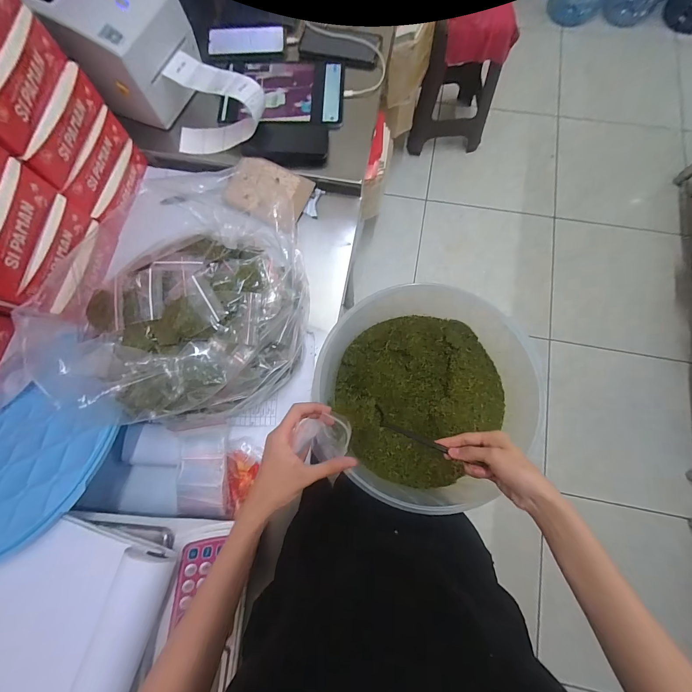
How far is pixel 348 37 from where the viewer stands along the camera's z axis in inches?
27.19

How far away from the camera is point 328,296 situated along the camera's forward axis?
22.63 inches

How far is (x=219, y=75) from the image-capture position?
59.7 centimetres

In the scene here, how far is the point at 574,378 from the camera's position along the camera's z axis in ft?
5.040

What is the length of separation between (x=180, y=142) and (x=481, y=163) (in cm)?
157.9

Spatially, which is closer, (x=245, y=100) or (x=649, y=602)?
(x=245, y=100)

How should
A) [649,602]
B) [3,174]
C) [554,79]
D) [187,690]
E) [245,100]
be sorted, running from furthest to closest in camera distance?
[554,79] → [649,602] → [245,100] → [3,174] → [187,690]

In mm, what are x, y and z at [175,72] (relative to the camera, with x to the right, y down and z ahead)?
(-317, -508, 585)

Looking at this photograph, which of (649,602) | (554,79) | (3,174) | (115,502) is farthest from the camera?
(554,79)

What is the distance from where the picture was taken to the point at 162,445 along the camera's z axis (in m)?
0.491

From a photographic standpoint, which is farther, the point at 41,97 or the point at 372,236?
the point at 372,236

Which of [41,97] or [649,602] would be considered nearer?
[41,97]

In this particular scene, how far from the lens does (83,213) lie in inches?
20.92

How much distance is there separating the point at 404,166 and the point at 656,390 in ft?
5.043

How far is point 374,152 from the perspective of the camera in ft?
3.657

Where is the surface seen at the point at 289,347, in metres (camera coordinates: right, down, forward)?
(-0.083, 0.002, 0.461)

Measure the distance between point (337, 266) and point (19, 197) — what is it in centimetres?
46.6

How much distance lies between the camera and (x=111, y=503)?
0.509 metres

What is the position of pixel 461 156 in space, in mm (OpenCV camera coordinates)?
(625, -1025, 1700)

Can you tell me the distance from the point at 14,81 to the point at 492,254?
160.8cm

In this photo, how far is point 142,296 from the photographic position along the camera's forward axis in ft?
1.329

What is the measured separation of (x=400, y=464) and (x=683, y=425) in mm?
1405

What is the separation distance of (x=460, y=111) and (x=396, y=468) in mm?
1976
